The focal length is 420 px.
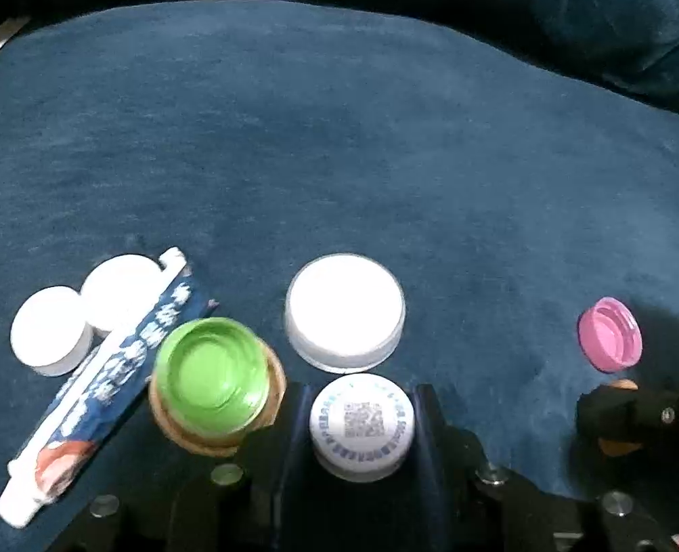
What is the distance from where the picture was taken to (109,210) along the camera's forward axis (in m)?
0.160

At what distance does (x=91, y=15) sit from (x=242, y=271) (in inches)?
13.94

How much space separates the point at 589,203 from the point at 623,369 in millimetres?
100

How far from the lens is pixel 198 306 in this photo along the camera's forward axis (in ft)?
0.426

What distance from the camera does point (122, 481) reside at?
101 mm

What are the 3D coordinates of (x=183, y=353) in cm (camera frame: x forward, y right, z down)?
(10.7, -4.3, 2.1)

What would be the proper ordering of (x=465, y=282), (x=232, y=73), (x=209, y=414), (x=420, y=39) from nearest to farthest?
(x=209, y=414), (x=465, y=282), (x=232, y=73), (x=420, y=39)

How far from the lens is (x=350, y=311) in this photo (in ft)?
0.428

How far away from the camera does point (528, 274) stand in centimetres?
16.2

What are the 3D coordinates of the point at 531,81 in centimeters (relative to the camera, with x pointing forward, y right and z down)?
(27.7, 14.8, -15.5)

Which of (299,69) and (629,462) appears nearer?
(629,462)

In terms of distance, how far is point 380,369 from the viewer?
0.132 metres

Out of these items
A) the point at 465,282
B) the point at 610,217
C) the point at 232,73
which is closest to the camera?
the point at 465,282

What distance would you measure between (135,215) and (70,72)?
0.584 feet

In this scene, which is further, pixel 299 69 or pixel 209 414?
pixel 299 69

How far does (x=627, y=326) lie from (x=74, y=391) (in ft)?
0.658

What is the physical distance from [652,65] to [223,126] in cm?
38.7

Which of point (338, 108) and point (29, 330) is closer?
point (29, 330)

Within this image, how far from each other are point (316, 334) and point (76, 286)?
96mm

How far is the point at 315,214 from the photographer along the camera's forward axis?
16.8 cm

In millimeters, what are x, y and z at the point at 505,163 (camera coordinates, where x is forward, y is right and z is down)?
(205, 88, -61)

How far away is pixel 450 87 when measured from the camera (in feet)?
0.800

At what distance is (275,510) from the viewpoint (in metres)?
0.071
